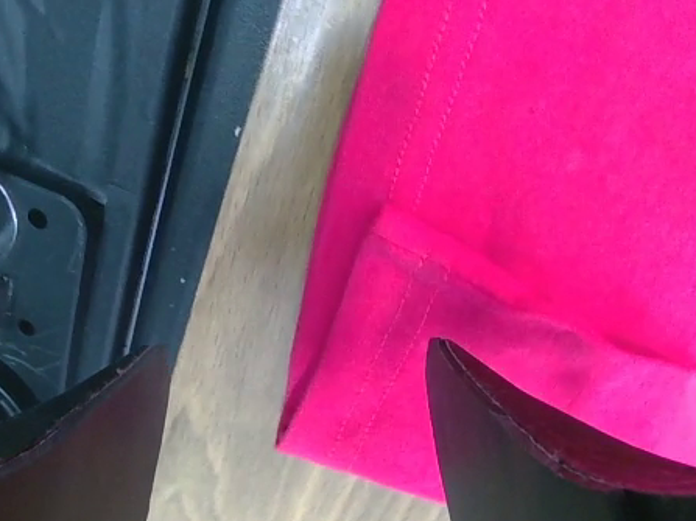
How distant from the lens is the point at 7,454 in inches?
3.06

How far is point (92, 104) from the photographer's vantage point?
15.9 cm

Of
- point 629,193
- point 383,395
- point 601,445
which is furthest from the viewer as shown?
point 383,395

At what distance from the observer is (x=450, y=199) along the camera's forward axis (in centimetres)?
15.0

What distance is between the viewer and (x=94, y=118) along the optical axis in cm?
16.1

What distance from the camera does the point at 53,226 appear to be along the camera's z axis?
18.4 cm

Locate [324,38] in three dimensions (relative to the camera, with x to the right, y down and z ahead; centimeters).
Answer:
(-0.5, -5.1, 14.1)

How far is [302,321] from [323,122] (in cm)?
5.5

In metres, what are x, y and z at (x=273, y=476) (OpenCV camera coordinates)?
(-0.025, 0.073, 0.206)

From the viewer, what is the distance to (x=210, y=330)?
0.184m

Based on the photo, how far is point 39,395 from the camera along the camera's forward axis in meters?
0.204

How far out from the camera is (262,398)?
19.2 cm

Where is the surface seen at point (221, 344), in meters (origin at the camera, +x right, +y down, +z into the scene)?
(-0.038, 0.026, 0.185)

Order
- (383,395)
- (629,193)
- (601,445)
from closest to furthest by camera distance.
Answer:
(601,445), (629,193), (383,395)

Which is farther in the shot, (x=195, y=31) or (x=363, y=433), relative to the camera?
(x=363, y=433)

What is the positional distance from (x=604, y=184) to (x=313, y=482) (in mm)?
131

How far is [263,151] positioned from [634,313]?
100mm

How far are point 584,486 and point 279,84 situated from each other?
0.114 metres

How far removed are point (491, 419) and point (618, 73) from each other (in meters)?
0.081

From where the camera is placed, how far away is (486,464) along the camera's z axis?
9.9cm

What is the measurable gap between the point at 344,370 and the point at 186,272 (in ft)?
0.183

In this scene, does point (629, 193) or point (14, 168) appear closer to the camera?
point (629, 193)

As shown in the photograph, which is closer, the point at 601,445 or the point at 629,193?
the point at 601,445
